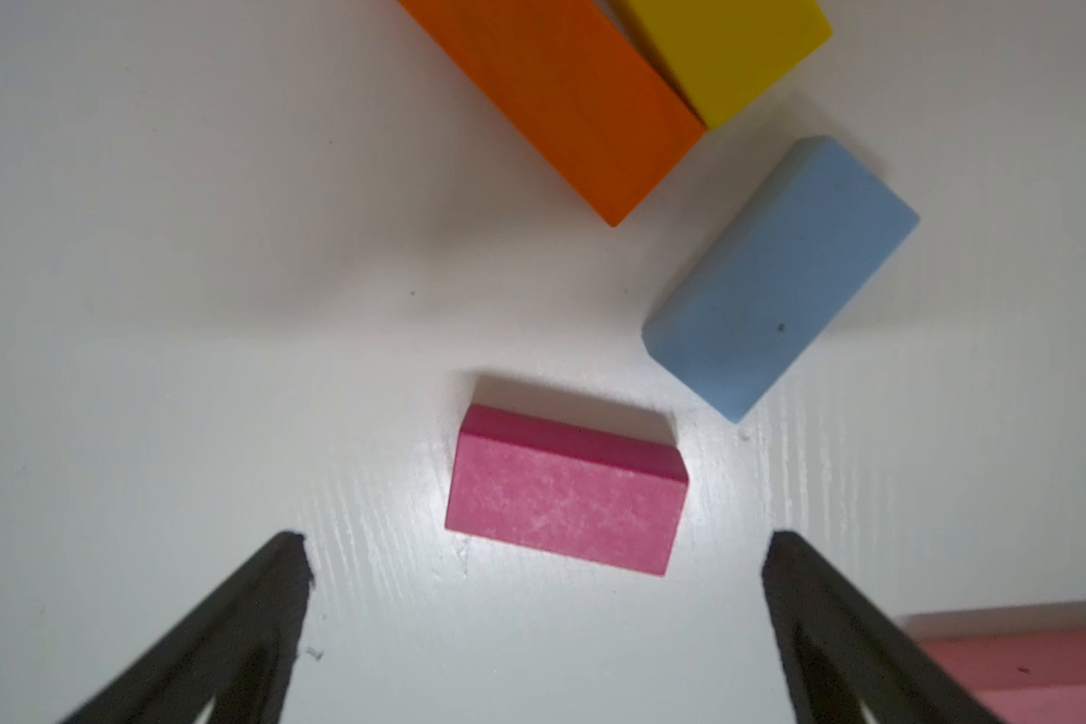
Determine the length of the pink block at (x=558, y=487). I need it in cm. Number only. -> 6.0
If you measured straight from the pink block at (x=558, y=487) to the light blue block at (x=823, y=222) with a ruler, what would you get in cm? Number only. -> 8.9
